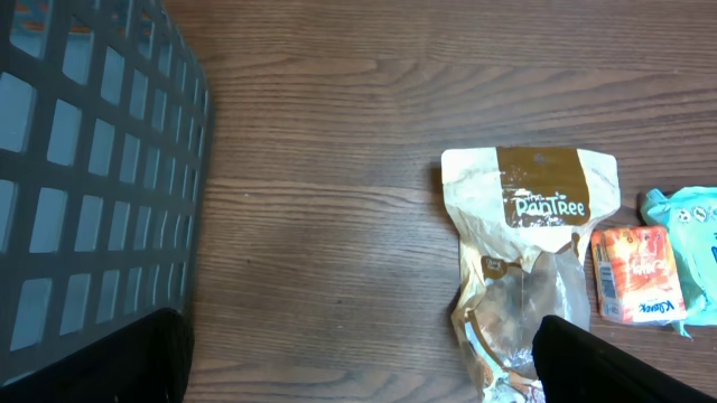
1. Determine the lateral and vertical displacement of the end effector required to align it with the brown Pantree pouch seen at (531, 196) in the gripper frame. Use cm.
right by 13.0 cm / down by 4.4 cm
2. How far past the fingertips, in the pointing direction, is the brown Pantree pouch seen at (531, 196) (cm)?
approx. 17.7 cm
